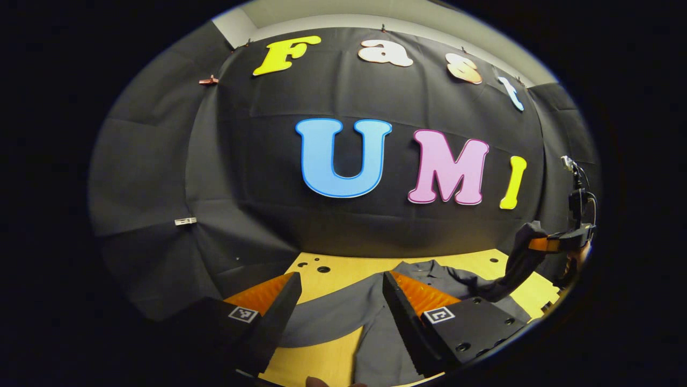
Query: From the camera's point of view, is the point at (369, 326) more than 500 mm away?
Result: no
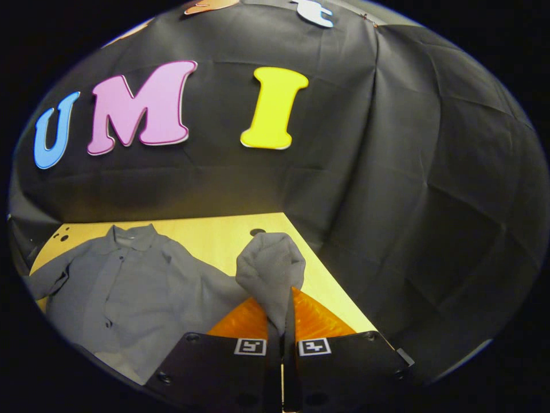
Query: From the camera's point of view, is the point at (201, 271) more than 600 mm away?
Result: no
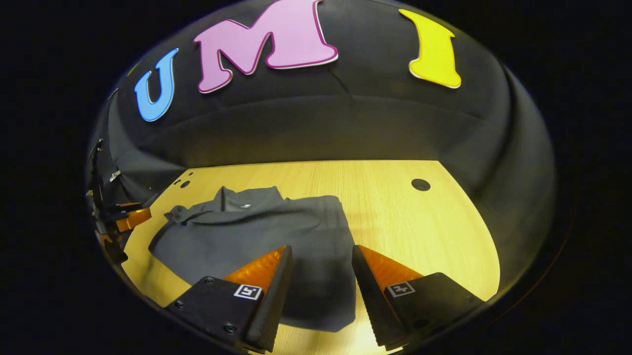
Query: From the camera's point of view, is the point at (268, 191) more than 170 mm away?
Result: yes
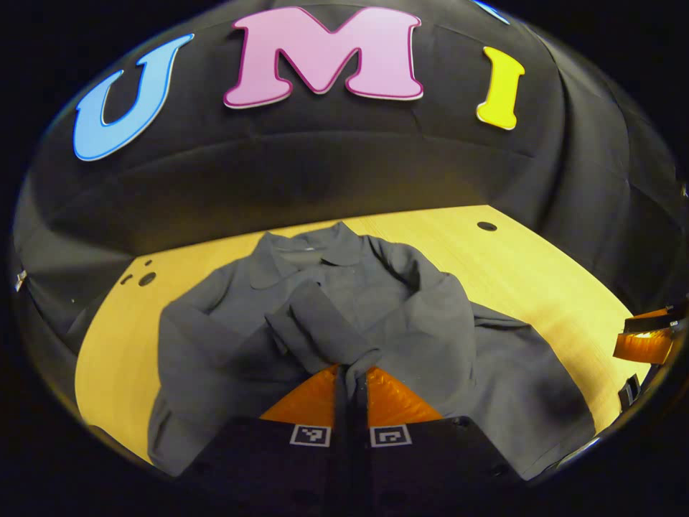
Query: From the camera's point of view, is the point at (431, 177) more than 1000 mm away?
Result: no
